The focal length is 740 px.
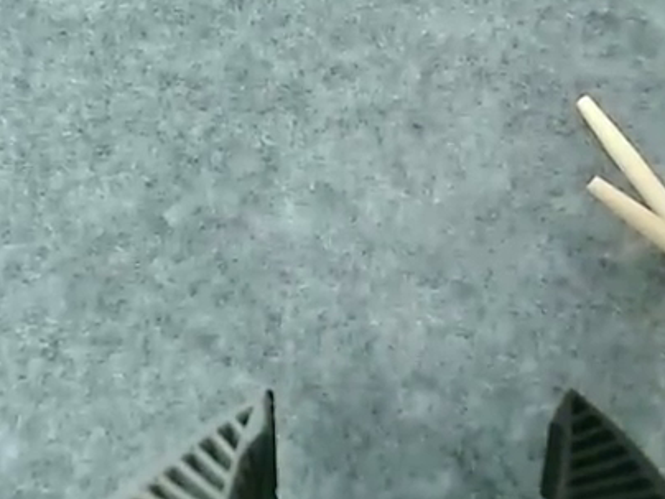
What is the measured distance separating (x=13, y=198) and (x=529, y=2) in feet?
0.402

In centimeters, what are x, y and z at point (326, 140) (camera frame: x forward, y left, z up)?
(16.5, 0.1, 2.4)

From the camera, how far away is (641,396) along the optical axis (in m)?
0.150

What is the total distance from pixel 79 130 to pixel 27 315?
4.2cm

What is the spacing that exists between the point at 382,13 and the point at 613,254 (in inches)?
2.94

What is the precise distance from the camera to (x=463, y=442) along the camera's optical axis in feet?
0.488

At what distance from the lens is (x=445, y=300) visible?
156 millimetres

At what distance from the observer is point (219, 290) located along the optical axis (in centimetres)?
15.8

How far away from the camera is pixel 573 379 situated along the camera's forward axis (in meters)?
0.151

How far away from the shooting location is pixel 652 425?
148mm

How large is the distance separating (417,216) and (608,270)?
0.042 metres

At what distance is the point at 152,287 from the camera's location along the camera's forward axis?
15.8cm

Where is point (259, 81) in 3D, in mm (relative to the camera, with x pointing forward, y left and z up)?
(169, 16, 37)

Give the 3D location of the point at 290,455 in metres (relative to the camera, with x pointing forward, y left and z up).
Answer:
(0.149, 0.009, -0.042)

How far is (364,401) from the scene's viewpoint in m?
0.151

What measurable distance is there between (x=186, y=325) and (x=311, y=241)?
0.104ft

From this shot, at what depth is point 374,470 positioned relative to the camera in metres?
0.148
